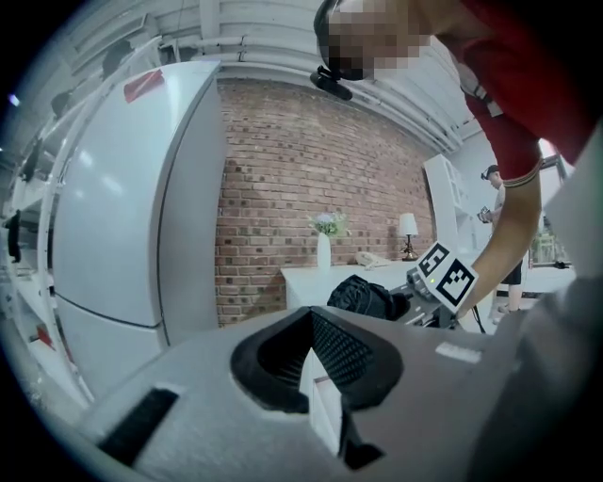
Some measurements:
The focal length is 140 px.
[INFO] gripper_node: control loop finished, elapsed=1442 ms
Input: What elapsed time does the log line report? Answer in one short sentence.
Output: The log line reports an elapsed time of 1442 ms.
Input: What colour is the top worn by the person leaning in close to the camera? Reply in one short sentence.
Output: The person's top is red.
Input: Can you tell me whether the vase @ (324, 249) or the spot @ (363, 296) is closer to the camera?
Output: the spot @ (363, 296)
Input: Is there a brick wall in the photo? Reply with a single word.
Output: Yes
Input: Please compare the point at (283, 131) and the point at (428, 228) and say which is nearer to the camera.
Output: the point at (283, 131)
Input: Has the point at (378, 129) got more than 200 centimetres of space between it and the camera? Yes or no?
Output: no
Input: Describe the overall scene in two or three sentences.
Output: A fisheye view shows a room with exposed brickwork, a tall pale fridge-like cabinet on the left, and a white table holding flowers in a vase and a lamp. A person leans in from the upper right, with a black-and-white marker device near their hand. Another person stands in the background on the right.
